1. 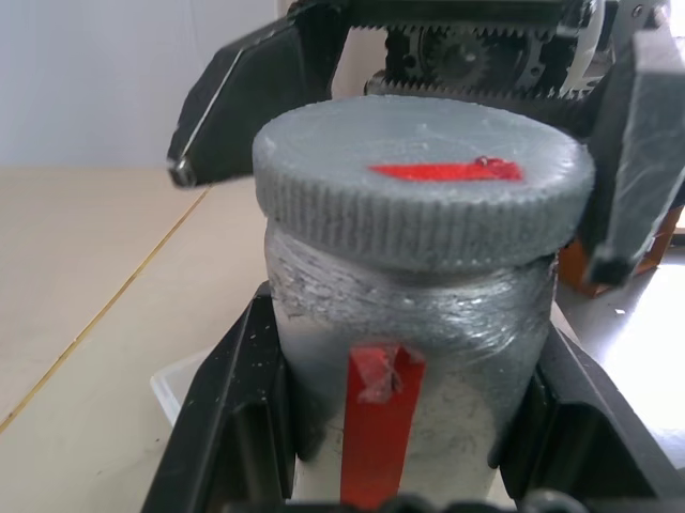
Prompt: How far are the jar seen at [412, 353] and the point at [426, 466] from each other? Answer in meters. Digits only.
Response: 0.02

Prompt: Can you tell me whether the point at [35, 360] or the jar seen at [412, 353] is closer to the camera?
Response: jar seen at [412, 353]

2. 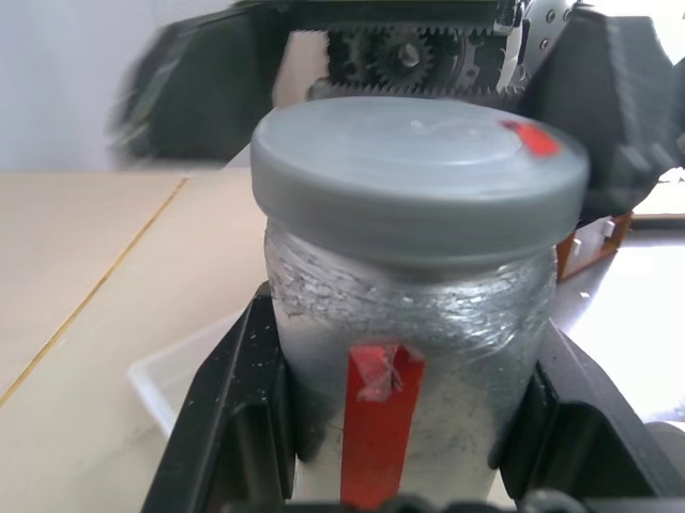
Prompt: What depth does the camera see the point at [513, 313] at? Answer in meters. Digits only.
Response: 0.06

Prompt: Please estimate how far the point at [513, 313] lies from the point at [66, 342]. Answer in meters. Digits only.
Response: 0.37

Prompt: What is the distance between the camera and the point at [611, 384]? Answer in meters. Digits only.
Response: 0.06

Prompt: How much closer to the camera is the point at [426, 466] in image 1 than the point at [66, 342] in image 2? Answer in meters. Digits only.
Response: 0.26

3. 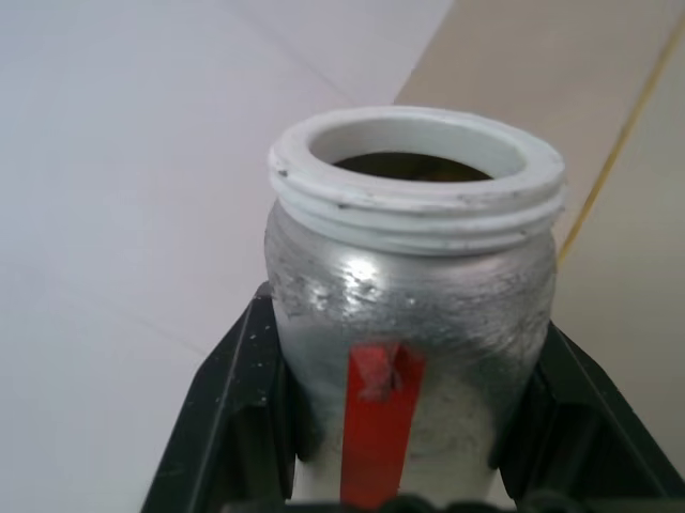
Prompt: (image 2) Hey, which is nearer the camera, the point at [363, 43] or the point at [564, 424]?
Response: point at [564, 424]

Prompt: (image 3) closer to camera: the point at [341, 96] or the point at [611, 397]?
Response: point at [611, 397]

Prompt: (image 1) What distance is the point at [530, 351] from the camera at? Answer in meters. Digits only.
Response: 0.06

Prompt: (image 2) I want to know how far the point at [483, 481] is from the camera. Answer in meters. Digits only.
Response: 0.07

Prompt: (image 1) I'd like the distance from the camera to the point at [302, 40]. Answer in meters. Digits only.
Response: 0.10

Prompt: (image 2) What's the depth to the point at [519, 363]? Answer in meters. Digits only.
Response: 0.06

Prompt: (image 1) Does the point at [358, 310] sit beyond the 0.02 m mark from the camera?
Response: Yep.

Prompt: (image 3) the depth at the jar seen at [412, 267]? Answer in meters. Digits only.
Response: 0.05

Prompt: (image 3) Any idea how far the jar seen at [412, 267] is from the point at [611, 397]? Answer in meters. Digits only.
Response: 0.04

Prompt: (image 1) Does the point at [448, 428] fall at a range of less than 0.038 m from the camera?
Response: Nope.

